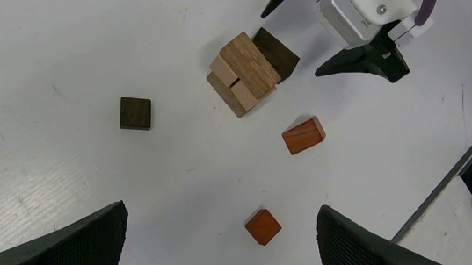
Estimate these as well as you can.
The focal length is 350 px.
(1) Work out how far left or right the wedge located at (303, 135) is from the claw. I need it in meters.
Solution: Right: 0.087 m
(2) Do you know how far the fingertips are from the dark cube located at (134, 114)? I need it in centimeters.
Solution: 23.1 cm
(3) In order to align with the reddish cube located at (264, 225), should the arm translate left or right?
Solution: Right
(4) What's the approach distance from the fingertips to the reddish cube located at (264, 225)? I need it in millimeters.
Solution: 116 mm
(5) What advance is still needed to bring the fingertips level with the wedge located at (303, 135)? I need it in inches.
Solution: 8.4 in
